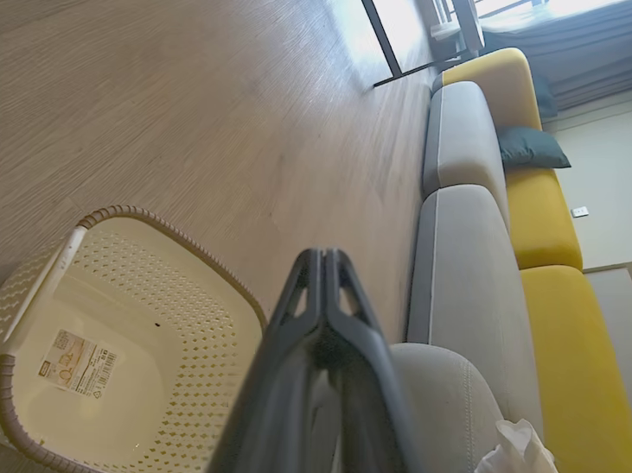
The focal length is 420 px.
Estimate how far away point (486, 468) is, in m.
0.601
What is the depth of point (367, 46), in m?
1.853
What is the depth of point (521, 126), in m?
2.995
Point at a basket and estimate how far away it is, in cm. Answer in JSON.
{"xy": [106, 357], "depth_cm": 50.3}
